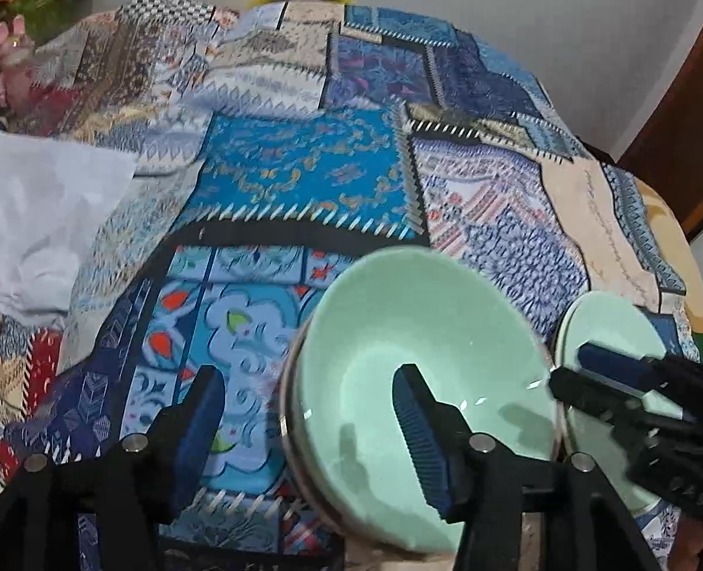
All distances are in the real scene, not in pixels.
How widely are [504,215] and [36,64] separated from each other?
87.5cm

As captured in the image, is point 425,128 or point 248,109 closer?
point 425,128

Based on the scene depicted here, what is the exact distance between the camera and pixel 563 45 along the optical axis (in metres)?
1.267

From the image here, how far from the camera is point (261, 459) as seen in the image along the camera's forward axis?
6.66 inches

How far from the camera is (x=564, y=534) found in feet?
0.166

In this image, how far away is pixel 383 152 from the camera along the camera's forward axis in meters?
0.329

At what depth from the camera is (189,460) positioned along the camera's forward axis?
0.072 metres

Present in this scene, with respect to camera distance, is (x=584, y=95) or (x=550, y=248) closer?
(x=550, y=248)

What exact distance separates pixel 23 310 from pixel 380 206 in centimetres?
43.8

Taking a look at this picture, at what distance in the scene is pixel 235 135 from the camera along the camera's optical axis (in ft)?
1.290

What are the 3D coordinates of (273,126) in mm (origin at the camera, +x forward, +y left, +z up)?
(428, 97, 206)

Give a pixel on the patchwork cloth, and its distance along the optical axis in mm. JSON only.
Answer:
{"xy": [298, 173], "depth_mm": 284}

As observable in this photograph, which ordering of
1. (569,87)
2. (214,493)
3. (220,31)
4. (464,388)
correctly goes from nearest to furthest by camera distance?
(214,493) < (464,388) < (220,31) < (569,87)

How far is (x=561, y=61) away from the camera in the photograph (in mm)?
1352

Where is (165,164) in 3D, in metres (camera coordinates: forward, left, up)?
(0.384, 0.227, 0.151)

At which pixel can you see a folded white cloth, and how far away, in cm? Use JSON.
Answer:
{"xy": [10, 220], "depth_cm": 31.7}

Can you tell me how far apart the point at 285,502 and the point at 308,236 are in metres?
0.173

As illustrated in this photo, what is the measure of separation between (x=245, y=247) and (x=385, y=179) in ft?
0.459

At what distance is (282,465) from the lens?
0.559 feet

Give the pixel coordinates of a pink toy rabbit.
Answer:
(13, 50)
